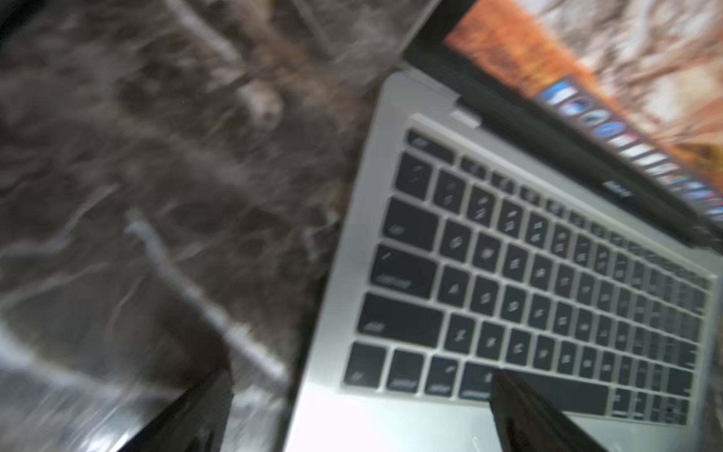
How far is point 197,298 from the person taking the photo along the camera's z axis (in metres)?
0.094

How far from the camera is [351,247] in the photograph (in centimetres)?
11.0

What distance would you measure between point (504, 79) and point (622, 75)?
0.040 metres

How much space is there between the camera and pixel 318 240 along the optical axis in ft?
0.358

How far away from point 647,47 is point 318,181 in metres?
0.119

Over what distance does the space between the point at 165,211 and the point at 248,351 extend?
53mm

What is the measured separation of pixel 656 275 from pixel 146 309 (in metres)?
0.288

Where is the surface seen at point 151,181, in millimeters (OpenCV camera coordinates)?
(-68, -13, 89)

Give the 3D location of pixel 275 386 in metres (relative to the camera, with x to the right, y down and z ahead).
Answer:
(-0.032, 0.056, 0.103)

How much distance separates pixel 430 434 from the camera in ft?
0.408

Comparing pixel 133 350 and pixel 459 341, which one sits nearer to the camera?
pixel 133 350

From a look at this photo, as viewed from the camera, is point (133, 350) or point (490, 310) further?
point (490, 310)

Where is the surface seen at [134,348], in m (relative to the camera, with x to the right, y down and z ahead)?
(-0.072, 0.037, 0.087)

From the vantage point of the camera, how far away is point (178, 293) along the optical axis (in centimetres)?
9.2

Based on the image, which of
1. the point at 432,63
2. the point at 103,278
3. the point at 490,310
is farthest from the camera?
the point at 490,310

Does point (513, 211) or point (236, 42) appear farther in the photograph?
point (513, 211)

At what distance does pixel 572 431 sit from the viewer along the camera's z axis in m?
0.067

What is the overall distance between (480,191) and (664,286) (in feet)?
0.573

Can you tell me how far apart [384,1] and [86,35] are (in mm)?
106

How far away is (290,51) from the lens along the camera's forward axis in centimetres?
10.5

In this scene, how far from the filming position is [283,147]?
104mm

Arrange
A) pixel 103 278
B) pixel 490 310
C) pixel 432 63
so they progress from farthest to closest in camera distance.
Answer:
1. pixel 490 310
2. pixel 432 63
3. pixel 103 278

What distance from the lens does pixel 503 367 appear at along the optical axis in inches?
5.39
